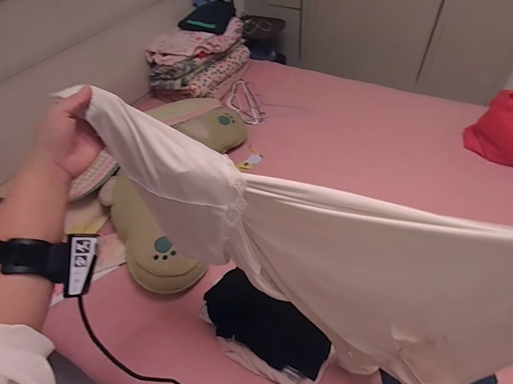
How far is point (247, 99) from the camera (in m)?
1.654
